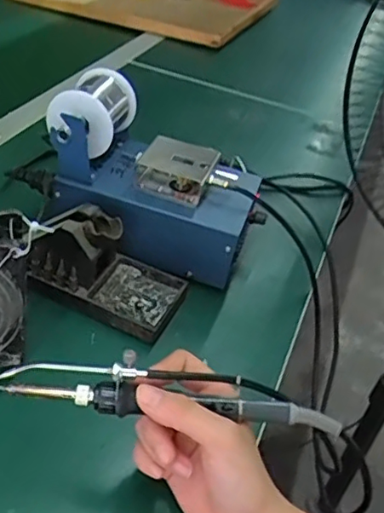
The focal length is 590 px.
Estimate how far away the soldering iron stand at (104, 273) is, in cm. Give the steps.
Edge pixels: (34, 242), (174, 314)
True span: about 13.6 cm
Apparent span = sqrt((174 - 34)^2 + (314 - 242)^2) = 157 px
Depth = focal length * true span / apparent span = 590 * 13.6 / 157 = 51.1 cm
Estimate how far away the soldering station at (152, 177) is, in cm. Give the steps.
Edge pixels: (47, 130), (265, 221)
True span: about 22.5 cm
Apparent span = sqrt((265 - 47)^2 + (221 - 130)^2) = 236 px
Depth = focal length * true span / apparent span = 590 * 22.5 / 236 = 56.2 cm
